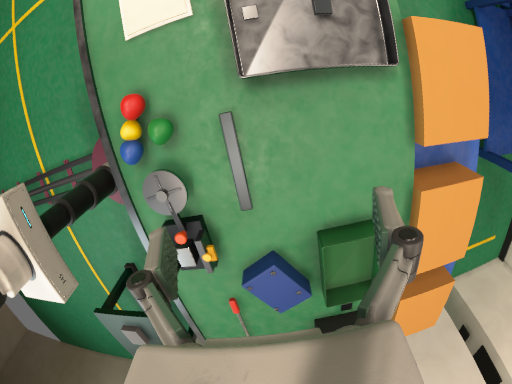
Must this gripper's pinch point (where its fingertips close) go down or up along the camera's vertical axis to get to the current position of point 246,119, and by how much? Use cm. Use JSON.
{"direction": "up", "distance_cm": 20.5}

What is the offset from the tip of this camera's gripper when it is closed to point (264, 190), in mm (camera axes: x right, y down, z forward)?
(15, -25, 522)

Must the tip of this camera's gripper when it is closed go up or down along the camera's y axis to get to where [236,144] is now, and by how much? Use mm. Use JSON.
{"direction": "up", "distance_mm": 143}

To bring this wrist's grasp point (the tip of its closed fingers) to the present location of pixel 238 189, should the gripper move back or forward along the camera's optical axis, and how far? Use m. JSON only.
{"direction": "forward", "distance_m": 0.510}

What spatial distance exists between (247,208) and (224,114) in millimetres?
269

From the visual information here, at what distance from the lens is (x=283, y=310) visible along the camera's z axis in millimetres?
776

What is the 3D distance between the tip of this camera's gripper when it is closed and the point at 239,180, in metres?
0.51

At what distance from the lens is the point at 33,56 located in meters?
1.13

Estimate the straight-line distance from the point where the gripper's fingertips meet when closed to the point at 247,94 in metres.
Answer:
0.49

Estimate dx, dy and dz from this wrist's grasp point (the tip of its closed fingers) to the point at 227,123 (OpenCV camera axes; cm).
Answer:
(-8.0, -19.4, 43.7)

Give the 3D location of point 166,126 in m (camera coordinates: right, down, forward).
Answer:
(-0.222, -0.163, 0.561)

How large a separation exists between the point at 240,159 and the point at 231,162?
0.083 feet

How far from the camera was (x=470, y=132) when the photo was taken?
1.718ft

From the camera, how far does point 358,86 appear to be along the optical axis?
0.55 metres

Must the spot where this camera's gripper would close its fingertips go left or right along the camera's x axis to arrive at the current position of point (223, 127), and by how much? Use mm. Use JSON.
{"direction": "left", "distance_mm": 91}

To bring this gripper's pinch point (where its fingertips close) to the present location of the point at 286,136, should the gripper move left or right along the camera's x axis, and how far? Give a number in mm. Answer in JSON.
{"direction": "right", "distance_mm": 70}

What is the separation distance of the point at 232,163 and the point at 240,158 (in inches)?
1.01

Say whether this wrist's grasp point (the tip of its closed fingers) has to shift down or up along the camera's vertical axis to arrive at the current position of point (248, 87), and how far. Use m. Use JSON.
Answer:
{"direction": "up", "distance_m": 0.281}

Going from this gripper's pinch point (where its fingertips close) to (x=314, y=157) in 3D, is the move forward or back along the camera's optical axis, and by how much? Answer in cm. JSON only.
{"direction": "forward", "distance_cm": 47.8}

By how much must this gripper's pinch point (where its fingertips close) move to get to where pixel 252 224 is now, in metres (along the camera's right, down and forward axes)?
(-0.019, 0.077, 0.569)
